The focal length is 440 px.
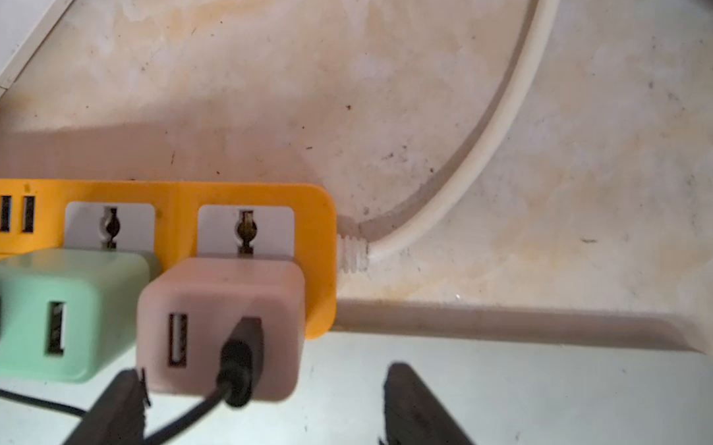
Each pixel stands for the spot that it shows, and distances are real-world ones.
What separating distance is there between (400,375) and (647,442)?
4.97 inches

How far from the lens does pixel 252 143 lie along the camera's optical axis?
179 millimetres

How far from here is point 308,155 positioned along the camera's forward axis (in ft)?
0.596

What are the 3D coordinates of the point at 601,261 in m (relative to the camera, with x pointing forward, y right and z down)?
(0.196, 0.088, 0.011)

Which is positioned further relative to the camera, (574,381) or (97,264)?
(574,381)

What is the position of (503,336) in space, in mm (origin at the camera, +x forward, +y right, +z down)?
(193, 52, 38)

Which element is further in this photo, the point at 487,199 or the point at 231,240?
the point at 487,199

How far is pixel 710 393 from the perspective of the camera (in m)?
0.188

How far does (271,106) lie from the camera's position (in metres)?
0.179

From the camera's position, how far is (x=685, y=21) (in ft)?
0.638

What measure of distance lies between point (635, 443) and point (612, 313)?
0.040 m

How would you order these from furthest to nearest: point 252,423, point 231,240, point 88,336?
point 252,423, point 231,240, point 88,336

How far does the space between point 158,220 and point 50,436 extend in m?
0.095

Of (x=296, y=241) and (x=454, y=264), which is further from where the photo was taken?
(x=454, y=264)

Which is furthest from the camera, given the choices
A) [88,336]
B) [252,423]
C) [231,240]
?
[252,423]

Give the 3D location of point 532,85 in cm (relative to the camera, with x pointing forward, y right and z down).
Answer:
(18.9, 6.7, -5.2)

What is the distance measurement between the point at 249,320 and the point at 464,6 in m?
0.148

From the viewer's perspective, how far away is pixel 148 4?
171 millimetres

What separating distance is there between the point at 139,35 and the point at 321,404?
15.8 cm

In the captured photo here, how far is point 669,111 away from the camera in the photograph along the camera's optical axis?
195 millimetres

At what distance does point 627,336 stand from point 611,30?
0.109m

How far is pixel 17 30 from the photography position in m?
0.151

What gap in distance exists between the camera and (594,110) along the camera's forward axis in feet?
0.632
